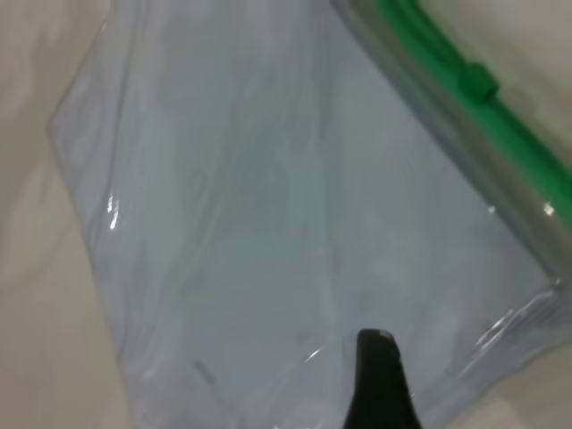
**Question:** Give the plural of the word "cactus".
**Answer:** The plural of "cactus" is "cacti" or "cactuses".

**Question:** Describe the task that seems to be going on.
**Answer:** The gripper seems to be handling a plastic zip bag, perhaps to open or close it.

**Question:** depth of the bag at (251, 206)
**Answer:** 0.250 metres

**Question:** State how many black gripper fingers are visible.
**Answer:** One.

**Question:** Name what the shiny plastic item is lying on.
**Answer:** A pale beige surface.

